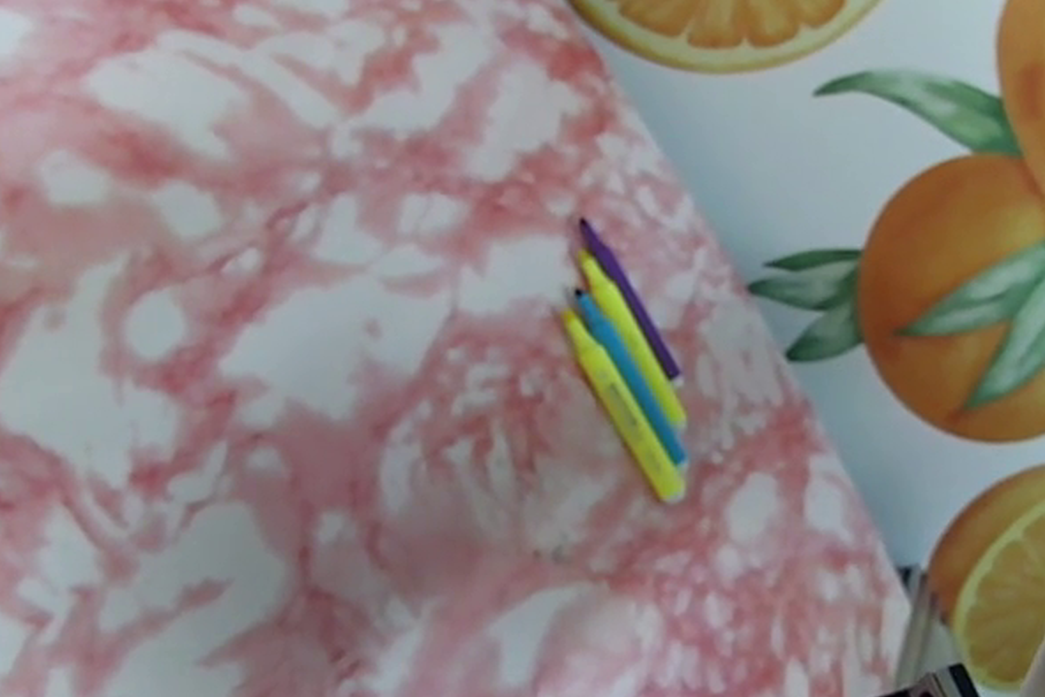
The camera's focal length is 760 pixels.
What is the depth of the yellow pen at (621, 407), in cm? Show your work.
Real span ≈ 12.2 cm
Opposite edges: (564, 313), (677, 499)
Span in the image = sqrt((677 - 564)^2 + (499 - 313)^2) = 218 px
Depth = focal length * real span / span in the image = 760 * 12.2 / 218 = 42.5 cm
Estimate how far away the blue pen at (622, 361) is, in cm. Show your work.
Real span ≈ 11.7 cm
Opposite edges: (577, 290), (685, 461)
Span in the image = sqrt((685 - 577)^2 + (461 - 290)^2) = 202 px
Depth = focal length * real span / span in the image = 760 * 11.7 / 202 = 44.0 cm
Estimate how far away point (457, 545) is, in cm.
31.1
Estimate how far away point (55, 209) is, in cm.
21.9
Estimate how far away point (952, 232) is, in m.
0.584
